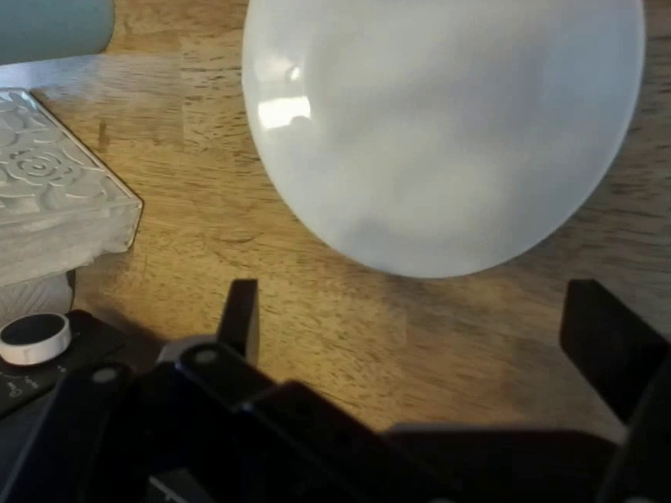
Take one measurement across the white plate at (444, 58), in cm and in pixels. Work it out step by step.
True size ≈ 16.8 cm
Opposite edges: (247, 112), (632, 112)
Apparent size = 632 − 247 = 385 px
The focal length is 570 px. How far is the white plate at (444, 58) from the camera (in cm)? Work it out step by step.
Distance from the camera = focal length × true size ÷ apparent size = 570 × 16.8 ÷ 385 = 24.9 cm
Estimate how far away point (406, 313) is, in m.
0.273
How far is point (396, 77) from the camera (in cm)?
24.6
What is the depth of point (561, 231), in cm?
22.2
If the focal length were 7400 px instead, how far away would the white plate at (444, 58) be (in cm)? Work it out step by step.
Distance from the camera = focal length × true size ÷ apparent size = 7400 × 16.8 ÷ 385 = 322.9 cm
